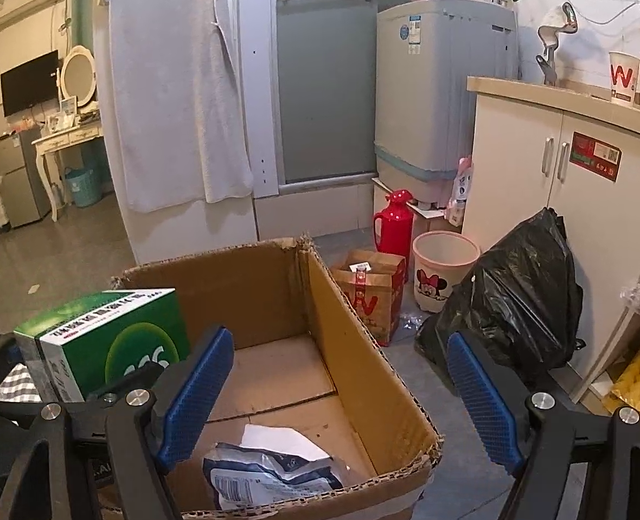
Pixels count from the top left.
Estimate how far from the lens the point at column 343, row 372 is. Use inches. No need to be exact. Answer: 13 in
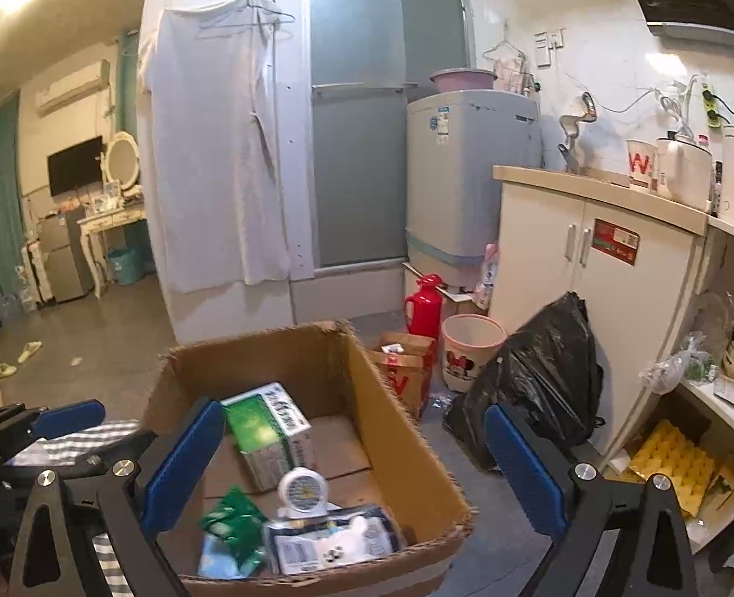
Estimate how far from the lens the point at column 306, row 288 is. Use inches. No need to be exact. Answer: 61 in
